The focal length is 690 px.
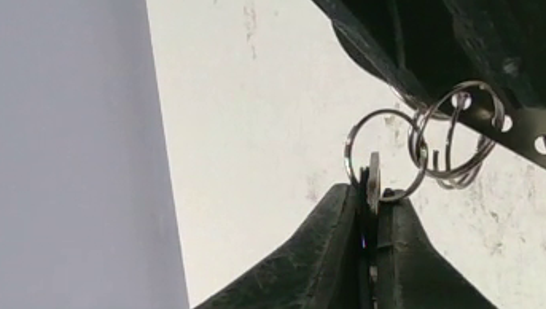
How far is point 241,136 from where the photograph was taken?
48.9 centimetres

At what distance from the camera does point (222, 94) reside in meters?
0.510

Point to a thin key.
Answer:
(371, 211)

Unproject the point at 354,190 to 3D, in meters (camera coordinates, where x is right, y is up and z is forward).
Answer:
(0.017, -0.007, 0.137)

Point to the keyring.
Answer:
(459, 134)

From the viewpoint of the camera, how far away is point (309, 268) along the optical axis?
97 millimetres

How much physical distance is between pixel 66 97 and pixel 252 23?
0.247m

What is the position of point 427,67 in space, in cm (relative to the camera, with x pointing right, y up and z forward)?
(3.0, 1.7, 13.0)

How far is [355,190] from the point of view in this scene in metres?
0.137

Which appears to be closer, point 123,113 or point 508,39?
point 508,39

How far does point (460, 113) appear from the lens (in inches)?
5.33

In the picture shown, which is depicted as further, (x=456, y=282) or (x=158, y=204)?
(x=158, y=204)

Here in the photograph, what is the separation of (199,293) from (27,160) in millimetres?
182

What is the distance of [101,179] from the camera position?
647 mm

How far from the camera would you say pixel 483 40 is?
0.341 feet

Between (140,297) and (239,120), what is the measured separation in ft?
0.823

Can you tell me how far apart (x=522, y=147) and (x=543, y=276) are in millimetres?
137

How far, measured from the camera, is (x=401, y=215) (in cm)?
12.1
